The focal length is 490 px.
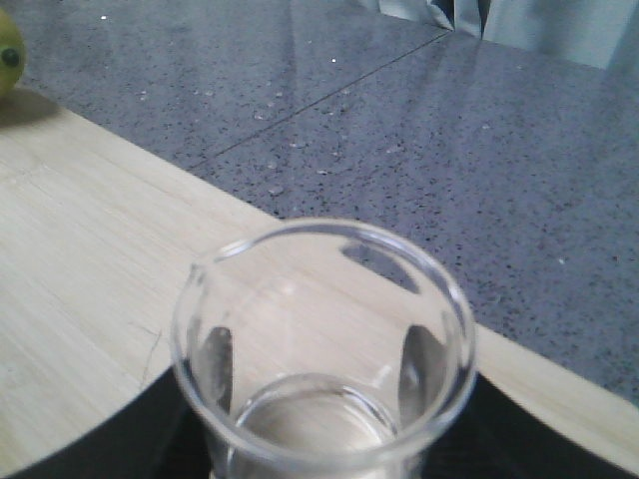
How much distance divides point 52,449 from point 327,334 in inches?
2.89

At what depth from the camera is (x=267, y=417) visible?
12.1cm

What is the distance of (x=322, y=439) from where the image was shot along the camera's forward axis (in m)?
0.121

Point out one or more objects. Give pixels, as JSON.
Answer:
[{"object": "glass beaker", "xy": [322, 344]}]

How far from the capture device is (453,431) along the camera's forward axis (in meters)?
0.082

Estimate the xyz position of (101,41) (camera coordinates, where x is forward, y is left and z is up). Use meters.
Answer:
(0.391, 0.176, 0.148)

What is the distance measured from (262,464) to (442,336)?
1.83 inches

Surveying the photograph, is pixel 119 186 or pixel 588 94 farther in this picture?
pixel 588 94

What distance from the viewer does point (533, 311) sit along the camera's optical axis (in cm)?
18.4

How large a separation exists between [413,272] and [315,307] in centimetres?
4.1

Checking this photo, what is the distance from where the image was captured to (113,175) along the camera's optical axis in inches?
8.48

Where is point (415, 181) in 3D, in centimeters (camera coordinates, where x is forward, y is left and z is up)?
(25.3, -4.8, 2.5)

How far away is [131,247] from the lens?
0.179 m

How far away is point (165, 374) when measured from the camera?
0.304 ft

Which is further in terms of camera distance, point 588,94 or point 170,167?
point 588,94

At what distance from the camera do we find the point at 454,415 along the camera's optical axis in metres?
0.081

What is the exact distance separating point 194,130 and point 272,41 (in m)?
0.163

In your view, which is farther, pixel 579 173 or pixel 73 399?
pixel 579 173
